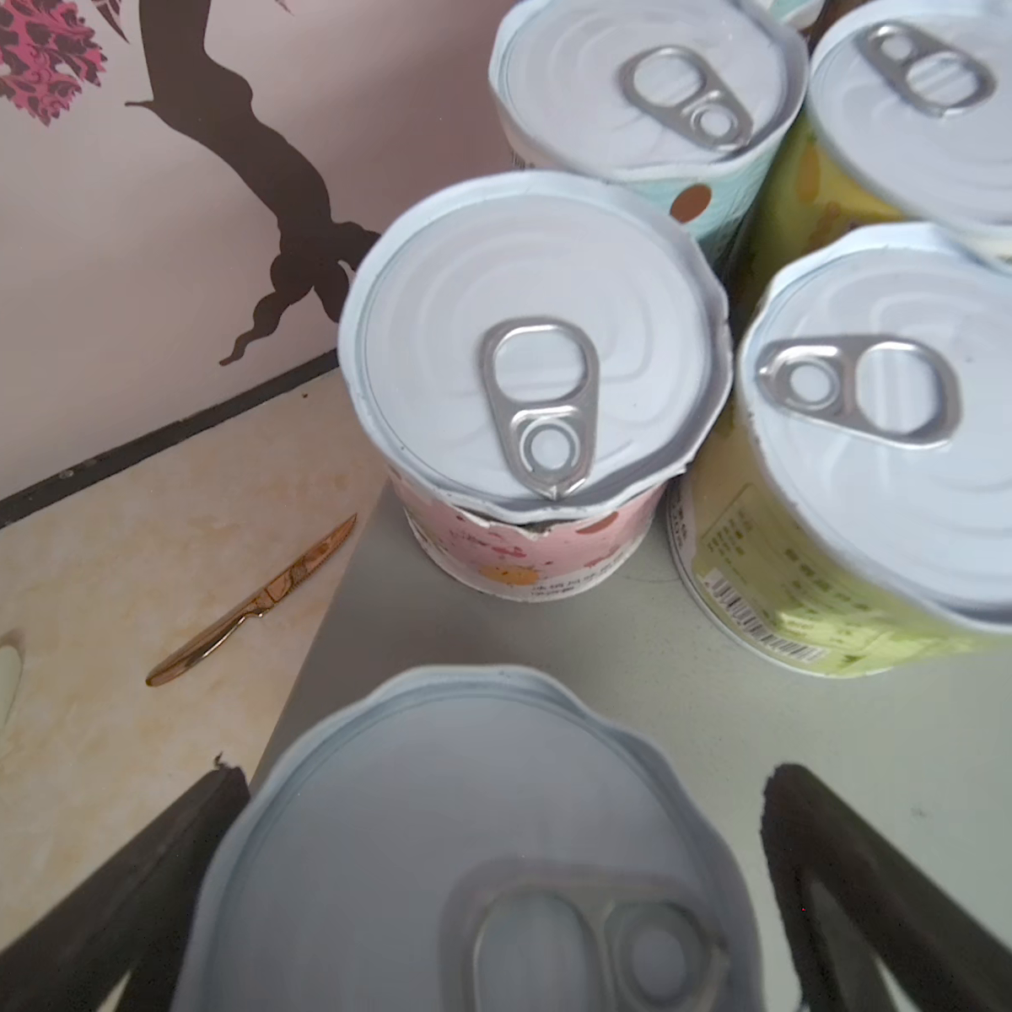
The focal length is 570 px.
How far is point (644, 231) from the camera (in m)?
0.118
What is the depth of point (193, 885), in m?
0.079
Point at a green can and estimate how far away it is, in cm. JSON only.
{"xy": [968, 421], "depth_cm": 9.9}
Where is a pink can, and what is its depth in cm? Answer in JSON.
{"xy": [535, 384], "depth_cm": 10.5}
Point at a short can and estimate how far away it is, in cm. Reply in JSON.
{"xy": [460, 885], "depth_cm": 7.5}
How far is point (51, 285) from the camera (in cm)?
44.9
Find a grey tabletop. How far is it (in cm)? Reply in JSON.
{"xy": [951, 789], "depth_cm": 12.9}
